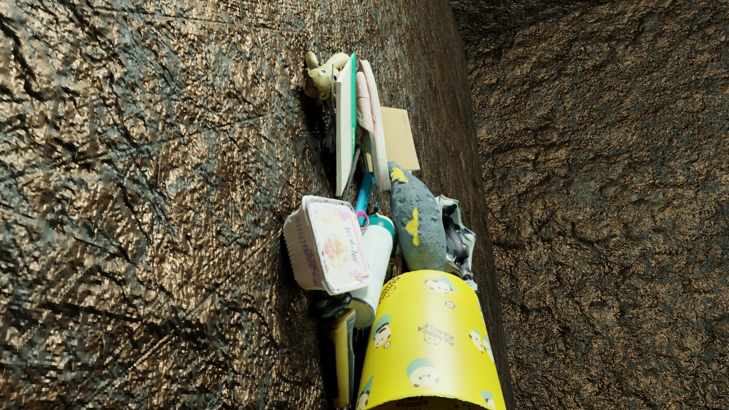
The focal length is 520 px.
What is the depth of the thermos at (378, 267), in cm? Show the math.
Edge pixels: (382, 214), (359, 328)
Actual size across the view: about 19.8 cm
Size in pixels = sqrt((382 - 359)^2 + (328 - 214)^2) = 116 px
Distance from the camera = focal length * actual size / size in pixels = 520 * 19.8 / 116 = 88.8 cm
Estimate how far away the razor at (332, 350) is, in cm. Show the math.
Edge pixels: (324, 291), (344, 406)
Actual size across the view: about 16.9 cm
Size in pixels = sqrt((344 - 324)^2 + (406 - 291)^2) = 117 px
Distance from the camera = focal length * actual size / size in pixels = 520 * 16.9 / 117 = 75.1 cm
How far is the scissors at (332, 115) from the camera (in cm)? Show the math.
Edge pixels: (332, 64), (329, 153)
Actual size across the view: about 14.6 cm
Size in pixels = sqrt((332 - 329)^2 + (153 - 64)^2) = 89 px
Distance from the camera = focal length * actual size / size in pixels = 520 * 14.6 / 89 = 85.3 cm
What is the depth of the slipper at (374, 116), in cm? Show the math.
Edge pixels: (362, 59), (379, 190)
Actual size across the view: about 26.2 cm
Size in pixels = sqrt((379 - 362)^2 + (190 - 59)^2) = 132 px
Distance from the camera = focal length * actual size / size in pixels = 520 * 26.2 / 132 = 103.2 cm
